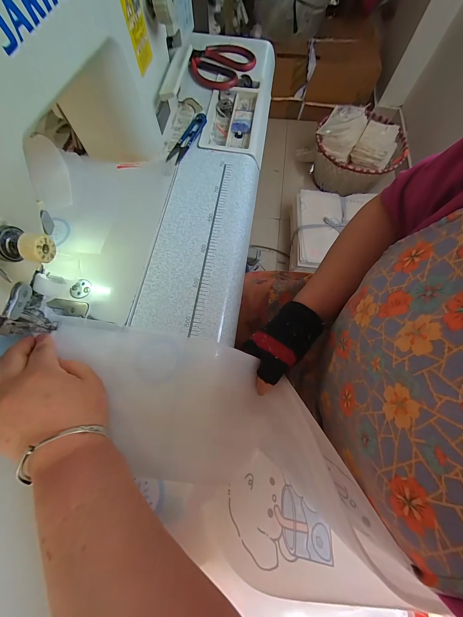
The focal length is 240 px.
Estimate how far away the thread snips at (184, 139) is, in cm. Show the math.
Edges: (202, 112), (168, 161)
Actual size ≈ 9.2 cm
Size in the image = sqrt((202 - 168)^2 + (161 - 112)^2) = 60 px
Distance from the camera = focal length * actual size / size in the image = 240 * 9.2 / 60 = 36.8 cm
